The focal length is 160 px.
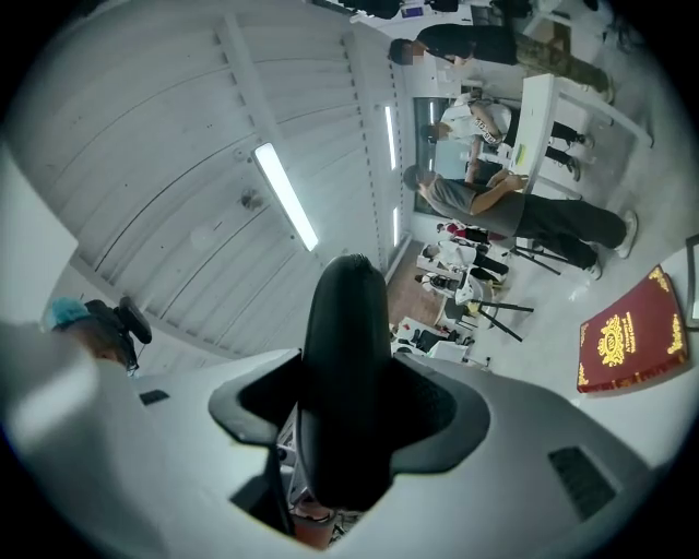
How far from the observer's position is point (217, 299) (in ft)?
4.884

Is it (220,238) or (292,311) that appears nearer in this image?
(220,238)

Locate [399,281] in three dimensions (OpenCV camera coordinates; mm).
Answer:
(1624, 225, 5145)

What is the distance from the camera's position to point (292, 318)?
8.488 ft

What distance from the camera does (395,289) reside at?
16.397 ft

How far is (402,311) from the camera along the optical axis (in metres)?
4.547

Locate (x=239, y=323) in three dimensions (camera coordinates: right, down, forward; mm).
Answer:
(-1354, 619, 1793)

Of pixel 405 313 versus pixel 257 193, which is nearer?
pixel 257 193

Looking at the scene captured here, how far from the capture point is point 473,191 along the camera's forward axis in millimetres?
710

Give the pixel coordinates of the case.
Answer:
(631, 336)

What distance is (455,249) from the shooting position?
2466 millimetres

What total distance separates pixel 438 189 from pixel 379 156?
256.9 centimetres

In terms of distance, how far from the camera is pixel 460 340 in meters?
3.027

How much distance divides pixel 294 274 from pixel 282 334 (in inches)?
41.32

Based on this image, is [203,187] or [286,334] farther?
[286,334]

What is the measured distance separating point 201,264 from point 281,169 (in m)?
1.145

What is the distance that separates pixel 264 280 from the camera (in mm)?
1930

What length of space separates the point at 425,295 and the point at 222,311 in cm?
482.2
